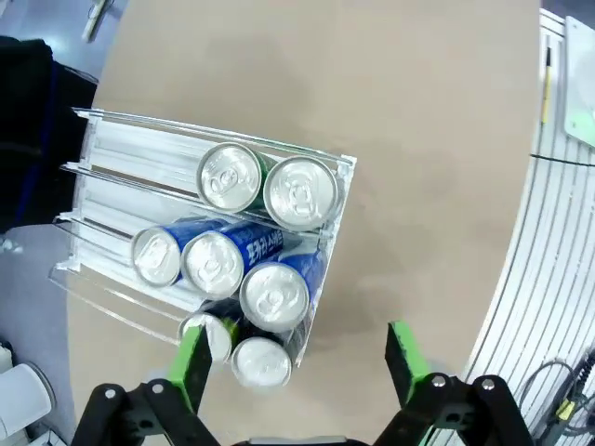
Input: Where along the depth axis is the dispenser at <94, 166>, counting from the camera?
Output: Somewhere near 16.2 inches.
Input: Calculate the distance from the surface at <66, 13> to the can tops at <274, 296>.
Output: Looks like 91.6 inches.
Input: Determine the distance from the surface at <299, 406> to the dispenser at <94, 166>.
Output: Roughly 17.3 inches in a straight line.
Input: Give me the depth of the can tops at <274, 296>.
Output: I'd estimate 9.5 inches.
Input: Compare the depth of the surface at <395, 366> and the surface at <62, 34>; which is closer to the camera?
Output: The closer one is the surface at <395, 366>.
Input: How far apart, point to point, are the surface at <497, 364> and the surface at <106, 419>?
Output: They're about 23.7 inches apart.
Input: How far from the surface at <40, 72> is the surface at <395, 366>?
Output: Best guess: 23.9 inches.
